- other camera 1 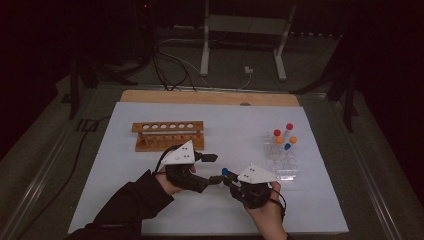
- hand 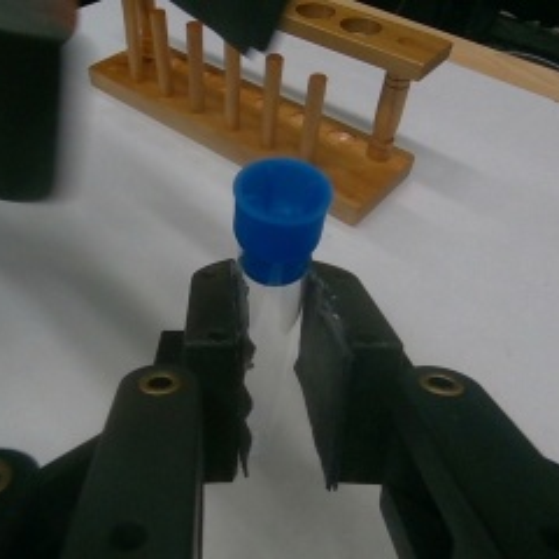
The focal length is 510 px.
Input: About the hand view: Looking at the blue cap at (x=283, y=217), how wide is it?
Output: 0.5 inches
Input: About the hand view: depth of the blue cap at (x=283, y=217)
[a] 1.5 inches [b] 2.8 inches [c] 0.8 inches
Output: [b]
